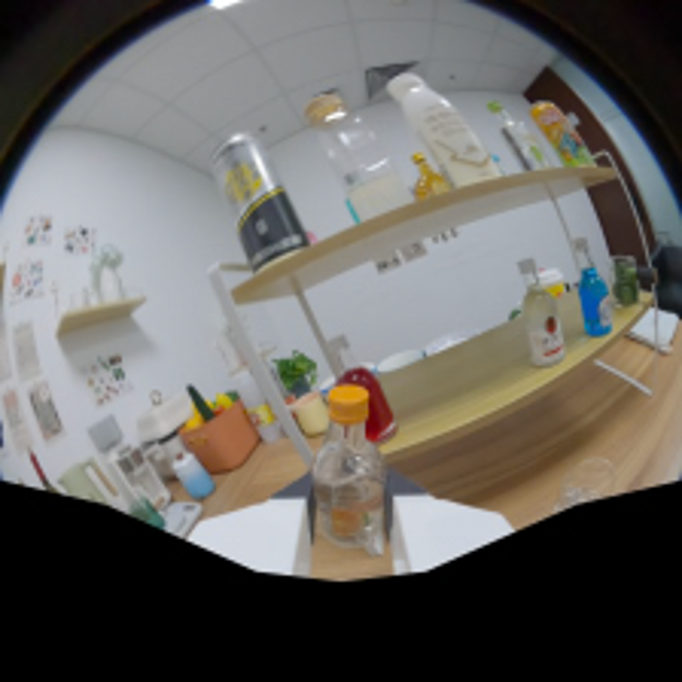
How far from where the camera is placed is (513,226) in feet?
5.591

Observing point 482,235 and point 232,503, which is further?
point 482,235

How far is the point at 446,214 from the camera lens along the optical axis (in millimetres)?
191

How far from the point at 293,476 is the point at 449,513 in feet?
1.632

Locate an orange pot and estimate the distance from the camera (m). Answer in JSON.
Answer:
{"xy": [223, 436], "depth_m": 0.604}

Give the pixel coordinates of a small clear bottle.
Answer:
[348, 476]

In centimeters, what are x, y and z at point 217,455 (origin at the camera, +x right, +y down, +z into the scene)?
(-32.3, 29.4, 59.9)

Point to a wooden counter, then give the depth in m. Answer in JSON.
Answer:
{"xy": [503, 442], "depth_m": 0.327}

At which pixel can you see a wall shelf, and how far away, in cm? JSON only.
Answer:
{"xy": [412, 217], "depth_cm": 16.3}

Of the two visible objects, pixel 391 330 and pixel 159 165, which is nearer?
pixel 159 165

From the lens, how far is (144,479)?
1.532ft

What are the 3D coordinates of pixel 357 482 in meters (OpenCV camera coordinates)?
(0.007, 0.058, 0.100)

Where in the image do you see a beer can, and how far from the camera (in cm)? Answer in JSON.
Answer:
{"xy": [269, 214], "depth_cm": 18.4}

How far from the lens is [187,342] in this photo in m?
1.116

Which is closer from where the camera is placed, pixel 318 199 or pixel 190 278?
pixel 190 278

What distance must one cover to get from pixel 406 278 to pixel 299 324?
91.1 cm

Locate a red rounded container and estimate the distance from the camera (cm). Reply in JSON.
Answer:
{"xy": [379, 409], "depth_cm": 21.7}

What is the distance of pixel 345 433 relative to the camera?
3.94 inches

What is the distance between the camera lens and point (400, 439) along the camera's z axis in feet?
0.698

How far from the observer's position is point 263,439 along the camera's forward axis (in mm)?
739

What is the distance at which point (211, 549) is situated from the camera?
0.050 metres

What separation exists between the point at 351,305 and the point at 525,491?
1878 millimetres

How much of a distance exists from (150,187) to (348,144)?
161.7 cm
